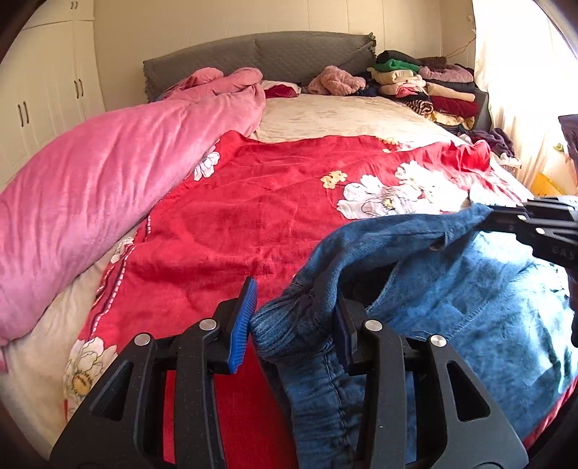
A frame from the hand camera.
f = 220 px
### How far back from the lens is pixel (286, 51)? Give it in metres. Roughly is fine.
about 1.41 m

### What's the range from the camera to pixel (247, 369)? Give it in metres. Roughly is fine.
about 0.15 m

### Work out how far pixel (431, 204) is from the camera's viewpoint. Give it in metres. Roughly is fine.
about 0.30 m

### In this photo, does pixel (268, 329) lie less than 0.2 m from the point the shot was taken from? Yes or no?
yes

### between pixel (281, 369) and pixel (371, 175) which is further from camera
pixel (371, 175)

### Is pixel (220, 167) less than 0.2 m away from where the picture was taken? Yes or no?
no

